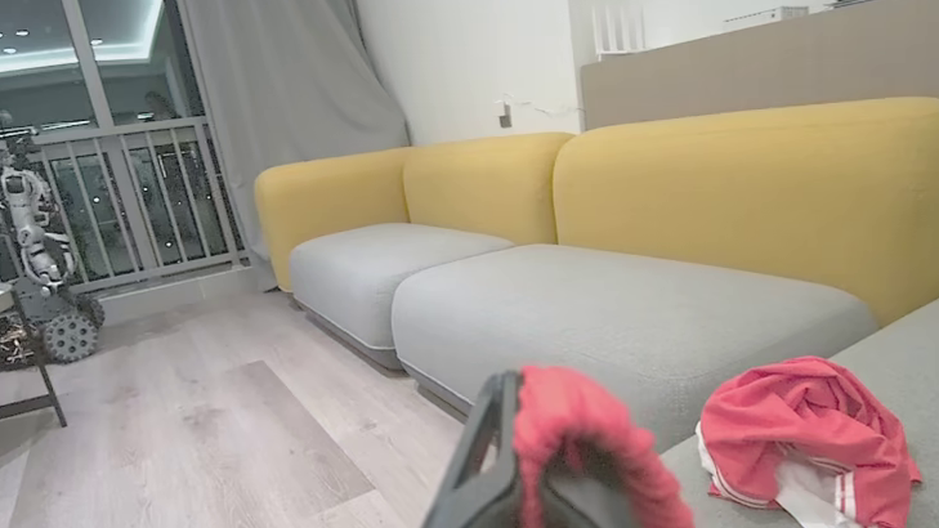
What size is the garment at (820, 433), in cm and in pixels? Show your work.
True size ≈ 13.6 cm
Edges: (786, 510), (849, 370)
Size in pixels = sqrt((849 - 786)^2 + (510 - 370)^2) = 154 px
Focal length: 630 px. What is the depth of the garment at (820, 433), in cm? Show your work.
Distance = focal length * true size / size in pixels = 630 * 13.6 / 154 = 55.6 cm
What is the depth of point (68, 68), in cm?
320.6
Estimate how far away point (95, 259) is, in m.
3.353
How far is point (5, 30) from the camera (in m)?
3.040
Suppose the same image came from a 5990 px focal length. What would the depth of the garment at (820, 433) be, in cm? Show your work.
Distance = focal length * true size / size in pixels = 5990 * 13.6 / 154 = 529.0 cm
